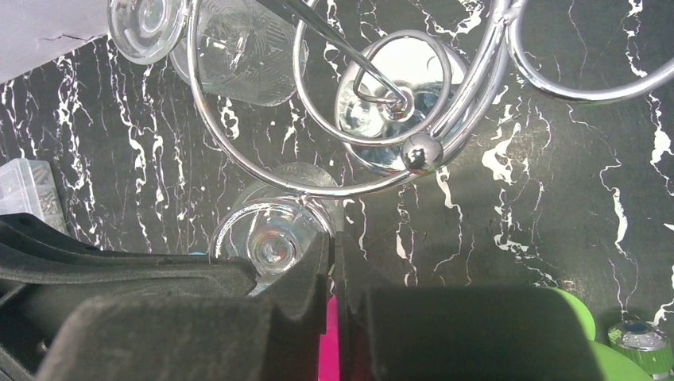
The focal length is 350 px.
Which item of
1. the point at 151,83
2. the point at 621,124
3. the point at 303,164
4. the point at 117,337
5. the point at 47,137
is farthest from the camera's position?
the point at 47,137

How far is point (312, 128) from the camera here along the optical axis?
1.314 feet

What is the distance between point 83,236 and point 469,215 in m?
0.590

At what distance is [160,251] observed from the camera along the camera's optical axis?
0.498 meters

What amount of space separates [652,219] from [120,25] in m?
0.412

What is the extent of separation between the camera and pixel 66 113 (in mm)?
553

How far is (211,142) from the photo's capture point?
1.485 feet

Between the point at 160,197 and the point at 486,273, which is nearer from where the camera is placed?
the point at 486,273

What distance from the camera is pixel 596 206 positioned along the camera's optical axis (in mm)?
307

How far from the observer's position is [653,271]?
295 mm

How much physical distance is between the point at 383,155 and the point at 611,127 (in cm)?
20.3

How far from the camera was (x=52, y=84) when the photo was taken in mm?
560

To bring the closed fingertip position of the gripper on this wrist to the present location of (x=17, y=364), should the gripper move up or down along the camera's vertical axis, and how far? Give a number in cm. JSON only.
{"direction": "down", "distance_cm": 4.3}

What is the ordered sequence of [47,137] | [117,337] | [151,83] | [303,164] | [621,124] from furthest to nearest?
1. [47,137]
2. [151,83]
3. [303,164]
4. [621,124]
5. [117,337]

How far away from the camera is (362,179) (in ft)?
1.256

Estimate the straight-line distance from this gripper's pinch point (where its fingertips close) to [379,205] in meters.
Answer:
0.235

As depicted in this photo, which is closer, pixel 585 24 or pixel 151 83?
pixel 585 24

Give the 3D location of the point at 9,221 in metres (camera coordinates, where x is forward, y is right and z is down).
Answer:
(0.155, -0.149, 0.013)

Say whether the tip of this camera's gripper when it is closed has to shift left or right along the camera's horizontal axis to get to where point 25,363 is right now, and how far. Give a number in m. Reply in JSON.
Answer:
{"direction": "left", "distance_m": 0.105}

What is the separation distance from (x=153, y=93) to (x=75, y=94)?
0.557ft

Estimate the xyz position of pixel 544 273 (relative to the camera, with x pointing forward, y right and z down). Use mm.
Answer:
(325, 197, 75)

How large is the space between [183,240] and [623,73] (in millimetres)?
526

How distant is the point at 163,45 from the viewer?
17.1 centimetres

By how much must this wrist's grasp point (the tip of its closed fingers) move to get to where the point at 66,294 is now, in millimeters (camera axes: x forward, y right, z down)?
(-16, -99, 22)

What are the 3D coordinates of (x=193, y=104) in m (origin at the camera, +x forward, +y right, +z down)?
(0.459, -0.193, -0.120)

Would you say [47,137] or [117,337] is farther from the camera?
[47,137]
